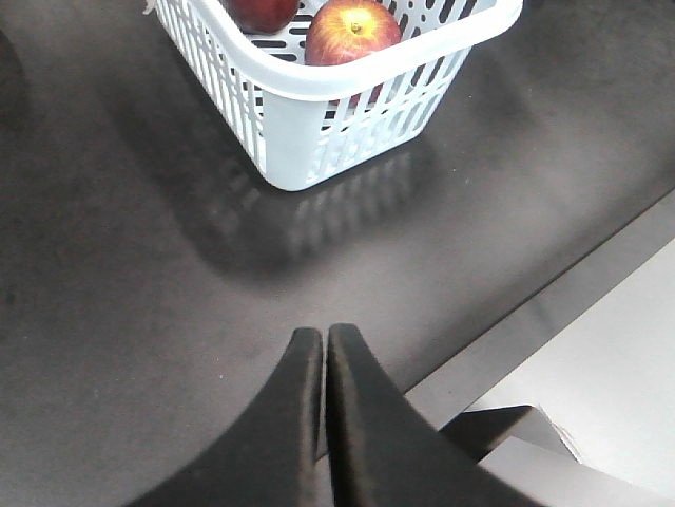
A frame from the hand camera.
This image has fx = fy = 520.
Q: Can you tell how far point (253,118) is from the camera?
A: Maybe 32.6 centimetres.
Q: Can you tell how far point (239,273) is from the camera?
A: Maybe 36.4 centimetres.
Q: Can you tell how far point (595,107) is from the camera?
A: Maybe 48.3 centimetres.
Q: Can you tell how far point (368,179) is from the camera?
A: Maybe 41.5 centimetres.
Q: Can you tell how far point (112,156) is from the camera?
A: Maybe 39.6 centimetres.
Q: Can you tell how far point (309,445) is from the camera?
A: Maybe 7.2 centimetres.
